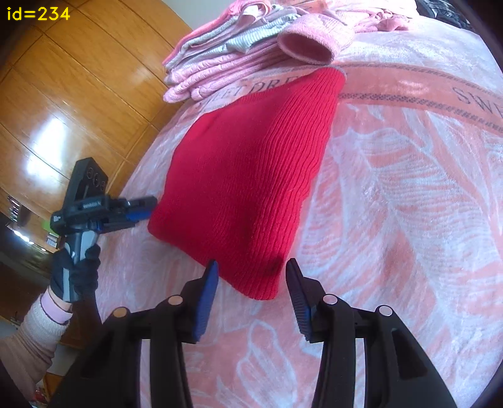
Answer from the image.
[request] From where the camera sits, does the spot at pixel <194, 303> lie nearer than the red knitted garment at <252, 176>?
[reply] yep
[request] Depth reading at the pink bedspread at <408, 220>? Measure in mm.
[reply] It's about 106 mm away.
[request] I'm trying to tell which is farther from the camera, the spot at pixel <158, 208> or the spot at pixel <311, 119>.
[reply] The spot at pixel <158, 208> lies farther out.
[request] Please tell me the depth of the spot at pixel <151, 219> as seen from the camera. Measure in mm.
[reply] 245 mm or so.
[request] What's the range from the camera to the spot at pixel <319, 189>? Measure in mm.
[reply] The camera is 161 mm from the spot at pixel <319, 189>.
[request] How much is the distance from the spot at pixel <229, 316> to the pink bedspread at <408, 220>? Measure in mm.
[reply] I get 167 mm.
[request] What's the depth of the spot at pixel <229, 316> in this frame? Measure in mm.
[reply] It's roughly 153 mm from the lens.
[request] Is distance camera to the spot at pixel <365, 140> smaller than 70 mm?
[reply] nope
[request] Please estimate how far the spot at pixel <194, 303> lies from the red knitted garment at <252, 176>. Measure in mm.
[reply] ~110 mm
